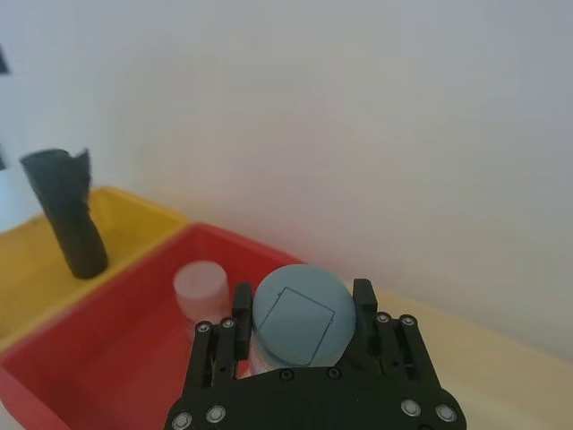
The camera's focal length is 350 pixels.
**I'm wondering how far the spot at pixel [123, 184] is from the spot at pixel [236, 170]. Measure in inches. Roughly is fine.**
11 in

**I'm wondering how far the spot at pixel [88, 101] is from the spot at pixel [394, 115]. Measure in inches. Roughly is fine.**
19 in

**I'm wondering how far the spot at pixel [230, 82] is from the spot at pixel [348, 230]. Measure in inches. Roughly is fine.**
8 in

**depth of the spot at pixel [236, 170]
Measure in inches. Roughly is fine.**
18 in

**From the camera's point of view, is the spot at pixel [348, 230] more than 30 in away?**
No

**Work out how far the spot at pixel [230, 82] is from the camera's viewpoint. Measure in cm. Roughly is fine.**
39 cm

